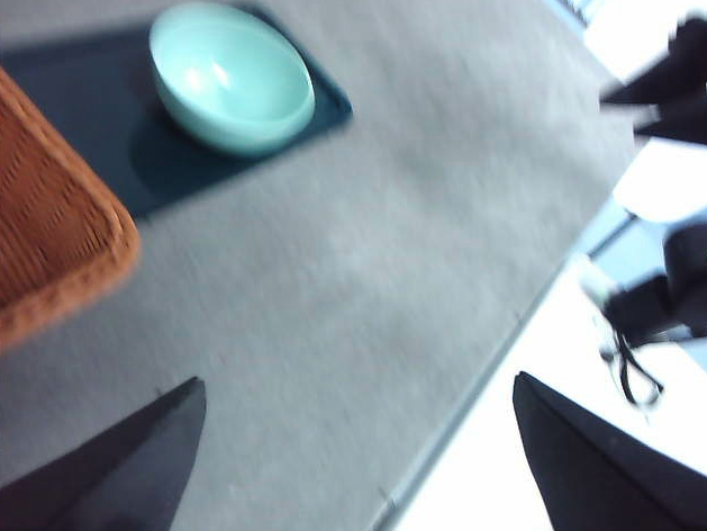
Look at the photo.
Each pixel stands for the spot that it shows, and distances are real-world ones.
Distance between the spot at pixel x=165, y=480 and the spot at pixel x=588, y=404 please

About 17.8 in apart.

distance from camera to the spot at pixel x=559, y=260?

Around 21.8 in.

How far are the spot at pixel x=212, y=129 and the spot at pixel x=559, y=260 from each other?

Estimated: 15.1 in.

